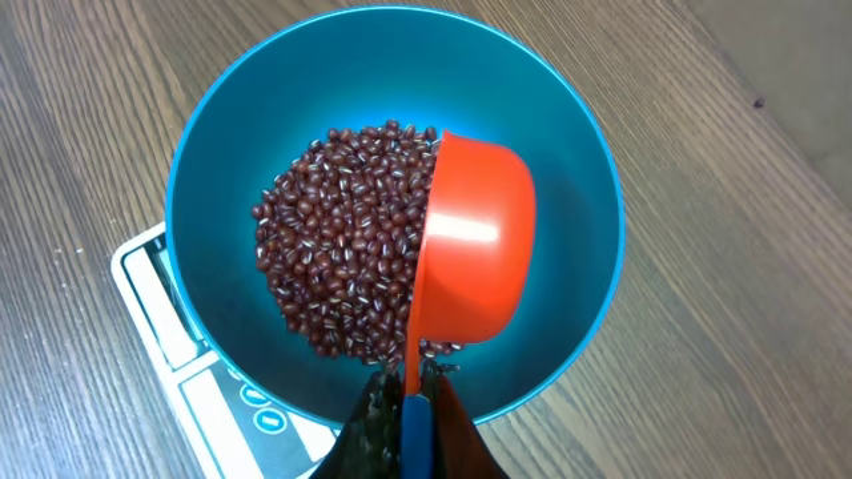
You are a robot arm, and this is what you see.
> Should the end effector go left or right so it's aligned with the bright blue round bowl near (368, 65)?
Left
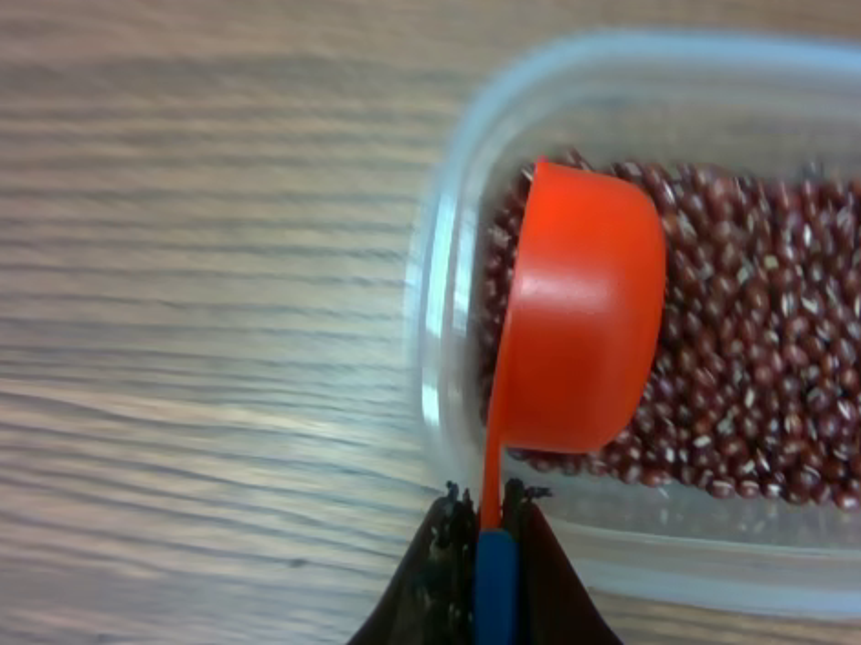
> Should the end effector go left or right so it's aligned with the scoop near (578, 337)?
Right
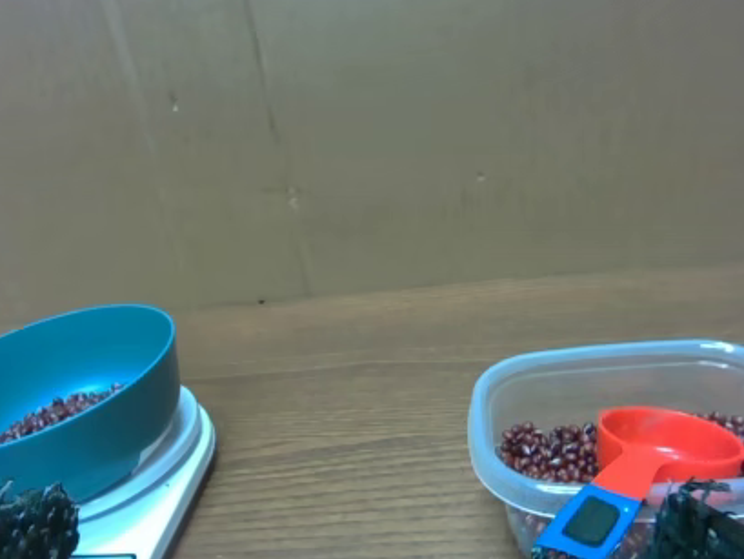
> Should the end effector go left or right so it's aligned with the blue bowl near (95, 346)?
Left
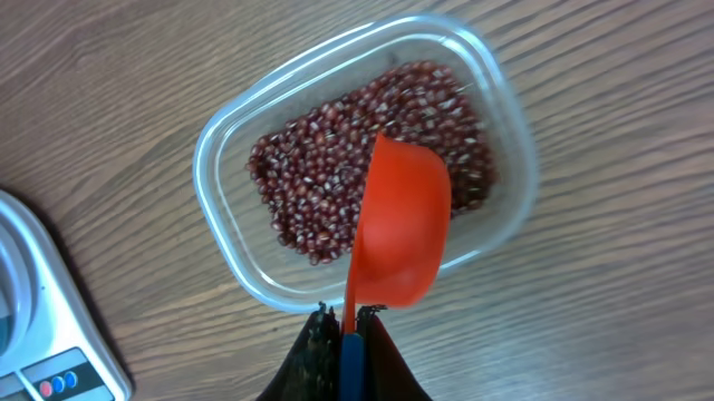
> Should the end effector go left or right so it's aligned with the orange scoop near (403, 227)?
Right
